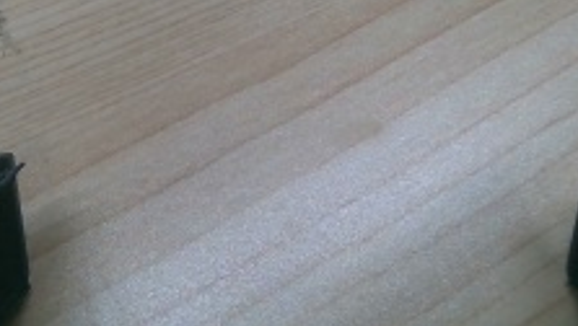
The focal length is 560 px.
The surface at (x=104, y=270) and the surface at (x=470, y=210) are 6.6 centimetres apart.
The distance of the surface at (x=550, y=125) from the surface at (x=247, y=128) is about 5.9 centimetres.
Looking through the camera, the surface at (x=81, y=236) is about 9.8 centimetres away.
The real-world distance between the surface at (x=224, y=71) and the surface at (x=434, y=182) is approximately 4.6 centimetres.
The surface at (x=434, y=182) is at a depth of 10.7 centimetres.
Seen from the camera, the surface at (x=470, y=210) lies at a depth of 10.6 centimetres.
